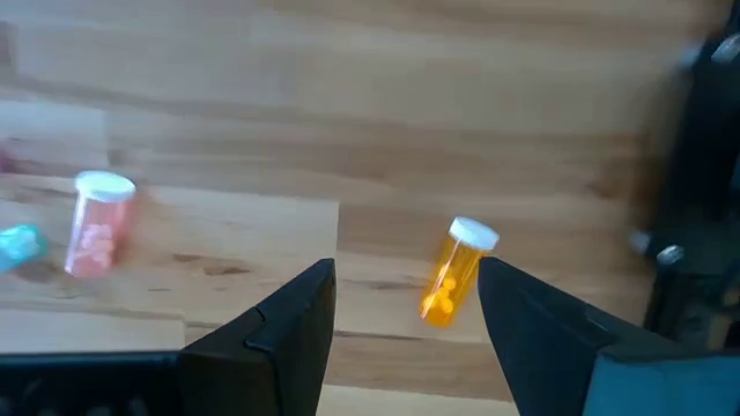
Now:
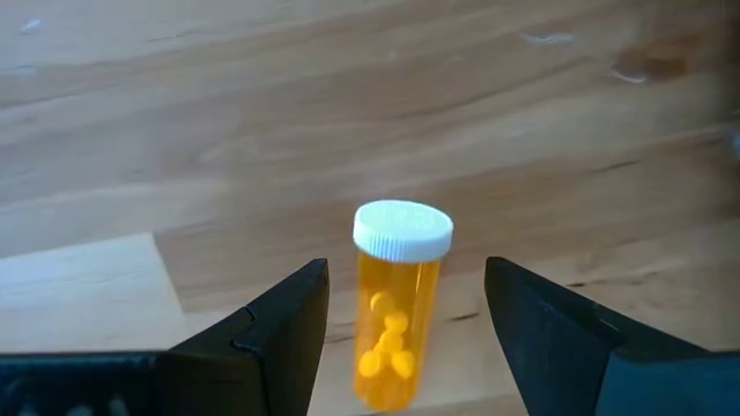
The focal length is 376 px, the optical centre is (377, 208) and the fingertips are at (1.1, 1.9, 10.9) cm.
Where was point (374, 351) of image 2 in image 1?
[432, 297]
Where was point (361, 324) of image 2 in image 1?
[431, 281]
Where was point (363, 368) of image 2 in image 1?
[424, 304]
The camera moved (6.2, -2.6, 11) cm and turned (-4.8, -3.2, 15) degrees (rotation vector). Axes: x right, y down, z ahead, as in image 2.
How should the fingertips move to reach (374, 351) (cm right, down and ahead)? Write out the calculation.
Match in image 1: (432, 297)
Lens distortion: small
With the camera's turn undone = (432, 297) rotated by (4.8, 3.2, -15) degrees = (470, 246)
Disparity in y = 246 - 351 = -105 px
Pixels from centre = 246 - 208 = 38 px
Depth = (focal length × move down - pixels from centre × move ahead) / disparity = (376 × (-2.6) - 38 × 11) / (-105) = (-977.6 - 418) / (-105) = -1395.6 / (-105) = 13.3 cm
Right of the camera = (x - centre x) × depth / focal length = (374 - 377) × 13.3 / 376 = -0.1 cm
Down from the camera = (y - centre y) × depth / focal length = (351 - 208) × 13.3 / 376 = 5.1 cm
From the fingertips = (right, down, depth) - fingertips = (-0.1, 5.1, 13.3) - (1.1, 1.9, 10.9) = (-1.2, 3.2, 2.4) cm
Between the fingers? no
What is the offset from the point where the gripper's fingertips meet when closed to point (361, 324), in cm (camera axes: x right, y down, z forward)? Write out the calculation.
Match in image 1: (431, 281)
Lens distortion: small
With the camera's turn undone = (431, 281) rotated by (4.8, 3.2, -15) degrees = (465, 231)
Disparity in x = 465 - 361 = 104 px
Pixels from centre = 465 - 377 = 88 px
Depth = (focal length × move right - pixels from centre × move ahead) / disparity = (376 × 6.2 - 88 × 11) / 104 = (2331.2 - 968) / 104 = 1363.2 / 104 = 13.1 cm
Right of the camera = (x - centre x) × depth / focal length = (361 - 377) × 13.1 / 376 = -0.6 cm
Down from the camera = (y - centre y) × depth / focal length = (324 - 208) × 13.1 / 376 = 4.0 cm
From the fingertips = (right, down, depth) - fingertips = (-0.6, 4.0, 13.1) - (1.1, 1.9, 10.9) = (-1.7, 2.1, 2.2) cm
Between the fingers? no
